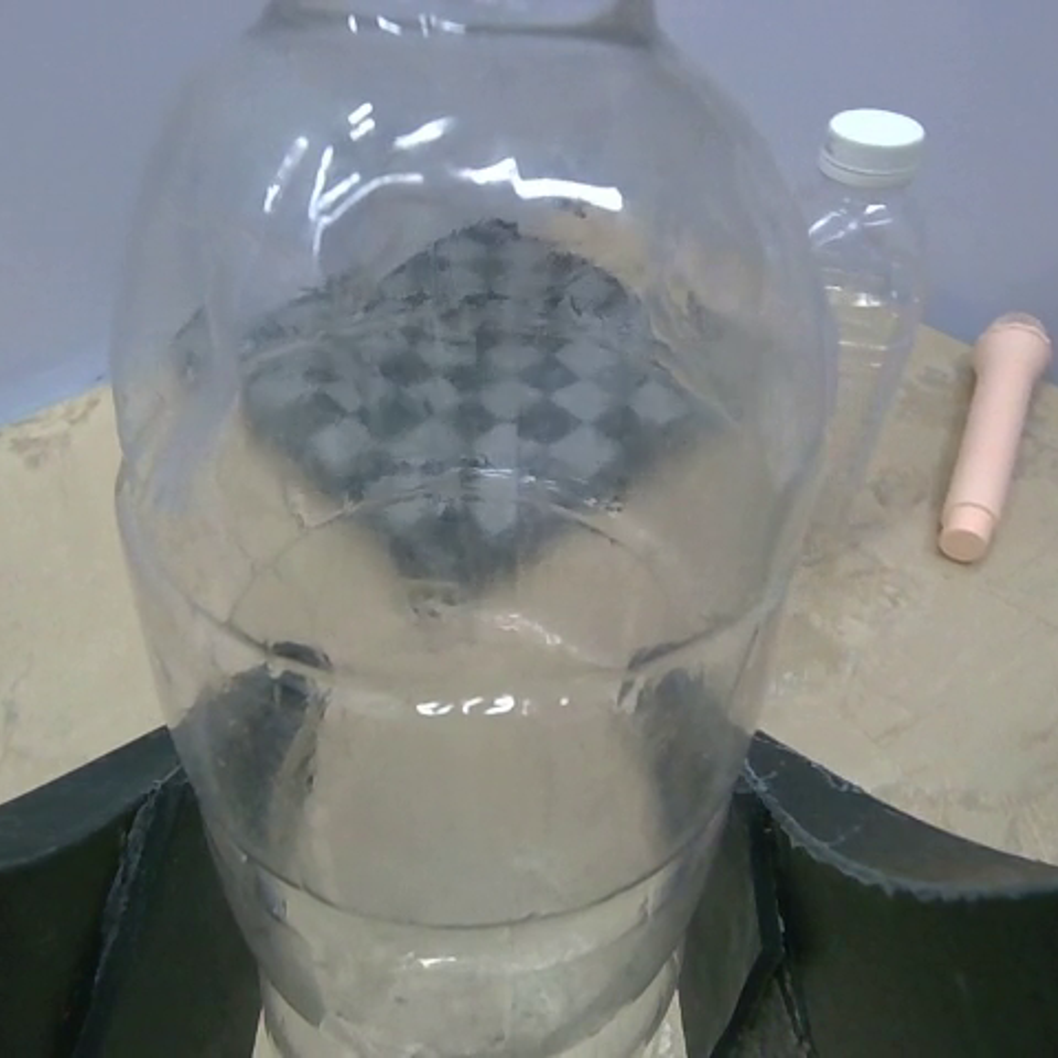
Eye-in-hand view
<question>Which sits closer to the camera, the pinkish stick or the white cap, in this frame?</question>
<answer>white cap</answer>
